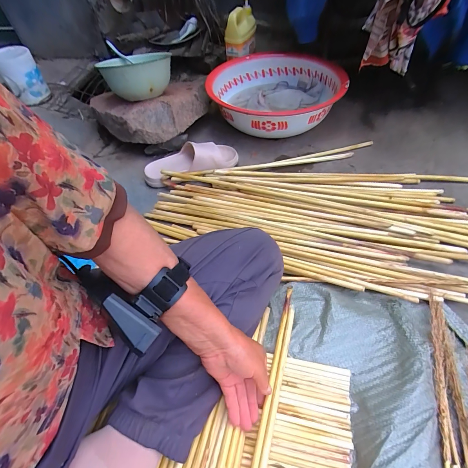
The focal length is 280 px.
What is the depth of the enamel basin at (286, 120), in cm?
84.0
